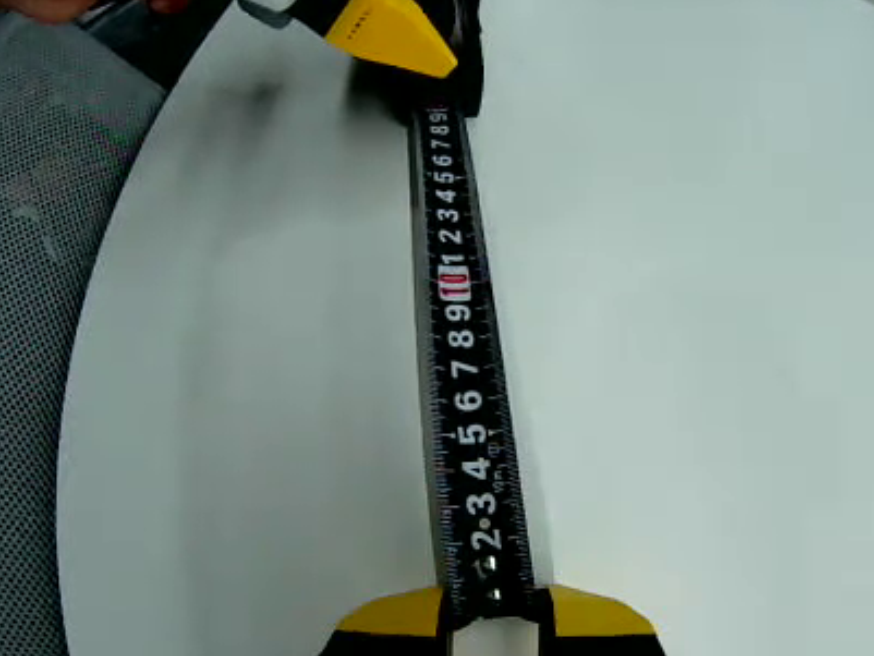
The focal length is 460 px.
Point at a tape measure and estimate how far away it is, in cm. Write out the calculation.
Pixel: (471, 445)
Opposite edges: (422, 369), (502, 358)
Span in pixels = √((502 − 422)² + (369 − 358)²) = 81 px
True span ≈ 2.2 cm
Depth = focal length × true span / span in pixels = 460 × 2.2 / 81 = 12.5 cm
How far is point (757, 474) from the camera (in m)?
0.132
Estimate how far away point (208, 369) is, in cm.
15.0
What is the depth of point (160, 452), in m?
0.140
